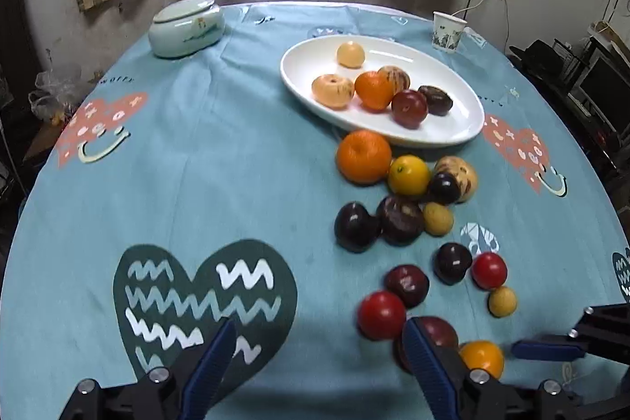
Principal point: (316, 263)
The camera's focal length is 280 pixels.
Relative to the camera, what is the 3D location of the paper cup? Give three values in cm along the axes x right, y up, z forward.
(25.4, 42.6, 36.9)
Determine the 3D coordinates of the dark plum in the camera frame, defined as x right, y up, z forward, and express them in cm.
(7.8, -5.0, 15.7)
